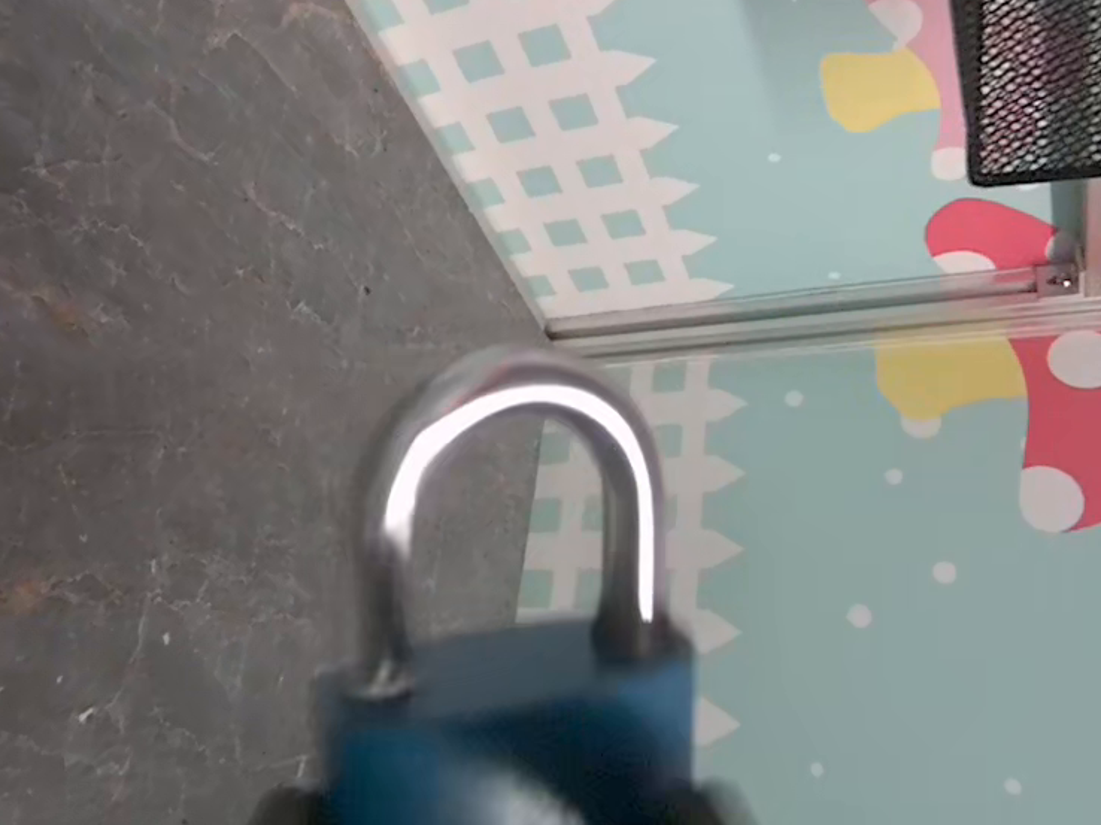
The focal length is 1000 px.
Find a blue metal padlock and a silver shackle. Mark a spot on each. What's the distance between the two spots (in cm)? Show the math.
Blue metal padlock: pixel (507, 743), depth ~ 8.9 cm
Silver shackle: pixel (497, 382), depth ~ 9.0 cm
Offset in the image plane ~ 3.0 cm
Depth offset = 9.0 - 8.9 = 0.1 cm
Straight-line distance = sqrt(offset in the image plane**2 + depth offset**2) = sqrt(3.0**2 + 0.1**2) = 3.0 cm
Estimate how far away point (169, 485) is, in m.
0.440
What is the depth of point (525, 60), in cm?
69.3
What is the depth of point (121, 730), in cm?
40.2
